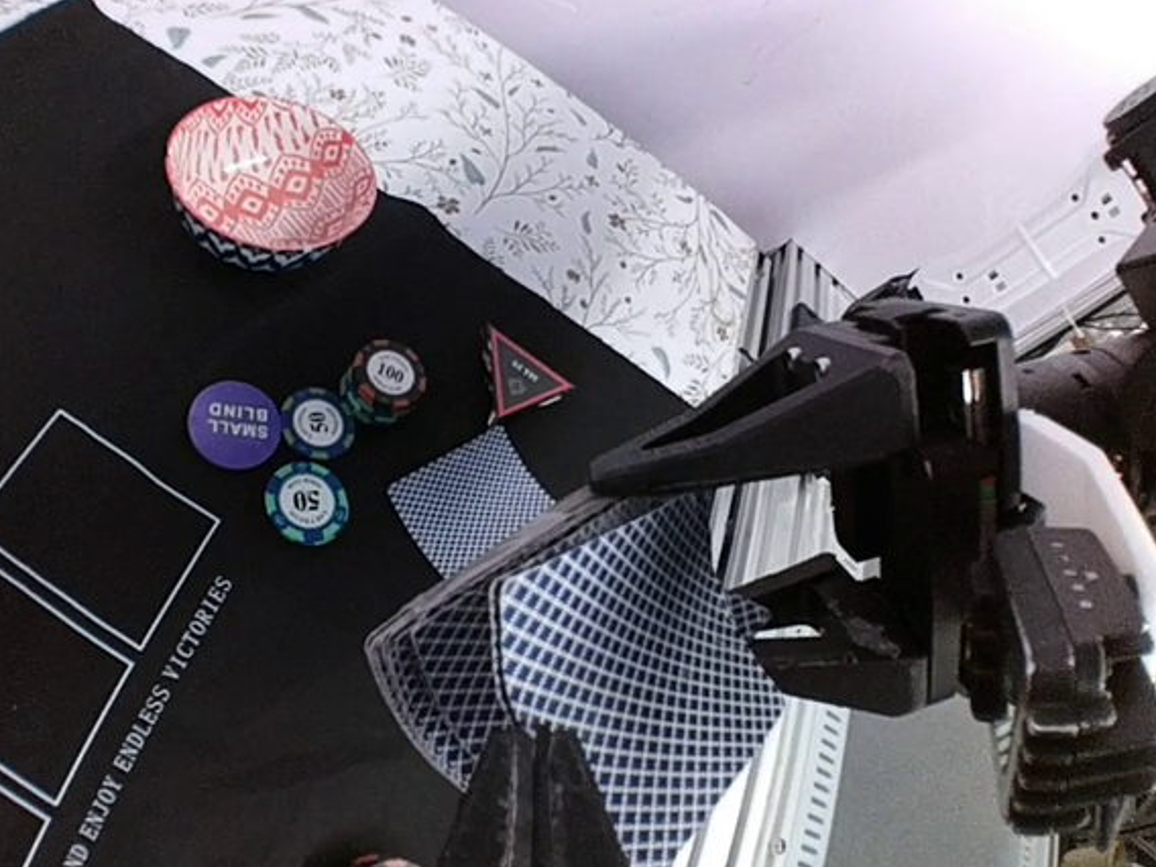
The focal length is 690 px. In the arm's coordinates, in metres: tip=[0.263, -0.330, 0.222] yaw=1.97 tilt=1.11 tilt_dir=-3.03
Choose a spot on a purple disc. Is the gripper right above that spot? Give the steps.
Purple disc: at (233, 414)
Where the gripper would land: (277, 776)
Gap right in the picture ≈ -0.049 m
Gap up in the picture ≈ 0.163 m
Picture right, in the arm's axes = (cos(yaw), sin(yaw)) = (cos(1.97), sin(1.97)) = (-0.389, 0.921)
Picture up, in the arm's axes = (-sin(yaw), cos(yaw)) = (-0.921, -0.389)
Move = gap right × picture right + gap up × picture up = -0.049 × (-0.389, 0.921) + 0.163 × (-0.921, -0.389) = (-0.131, -0.109) m
Target = tip + move = (0.263, -0.330) + (-0.131, -0.109) = (0.132, -0.439) m
Length of the move = √((-0.131)² + (-0.109)²) = 0.170 m
Lined up (within 0.02 m)? 0.170 ≥ 0.02, so no
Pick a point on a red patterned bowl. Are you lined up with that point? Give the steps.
Red patterned bowl: at (273, 182)
Where the gripper would land: (277, 776)
Gap right in the picture ≈ -0.068 m
Gap up in the picture ≈ 0.313 m
Picture right, in the arm's axes = (cos(yaw), sin(yaw)) = (cos(1.97), sin(1.97)) = (-0.389, 0.921)
Picture up, in the arm's axes = (-sin(yaw), cos(yaw)) = (-0.921, -0.389)
Move = gap right × picture right + gap up × picture up = -0.068 × (-0.389, 0.921) + 0.313 × (-0.921, -0.389) = (-0.262, -0.184) m
Target = tip + move = (0.263, -0.330) + (-0.262, -0.184) = (0.001, -0.514) m
Length of the move = √((-0.262)² + (-0.184)²) = 0.320 m
Lined up (within 0.02 m)? 0.320 ≥ 0.02, so no
